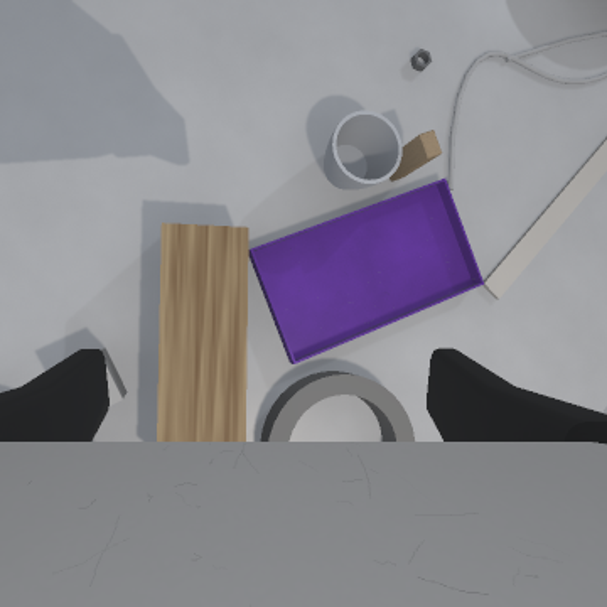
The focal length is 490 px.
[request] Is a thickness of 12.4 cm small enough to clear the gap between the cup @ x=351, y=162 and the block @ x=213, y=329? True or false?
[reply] False
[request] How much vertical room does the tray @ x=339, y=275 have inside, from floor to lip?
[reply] Approximately 1.1 cm
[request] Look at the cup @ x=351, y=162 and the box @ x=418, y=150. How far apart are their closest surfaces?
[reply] Approximately 0.7 cm
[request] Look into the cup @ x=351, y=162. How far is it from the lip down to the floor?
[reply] Approximately 3.7 cm
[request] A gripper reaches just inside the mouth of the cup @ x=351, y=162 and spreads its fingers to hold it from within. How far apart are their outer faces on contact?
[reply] Approximately 4.3 cm
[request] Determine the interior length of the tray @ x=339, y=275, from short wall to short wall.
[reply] Approximately 15.2 cm
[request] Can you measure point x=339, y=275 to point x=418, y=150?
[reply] Approximately 9.7 cm
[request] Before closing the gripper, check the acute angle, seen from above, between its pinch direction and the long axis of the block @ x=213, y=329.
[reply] Approximately 89°
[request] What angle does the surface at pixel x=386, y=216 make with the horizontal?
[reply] Approximately 0°
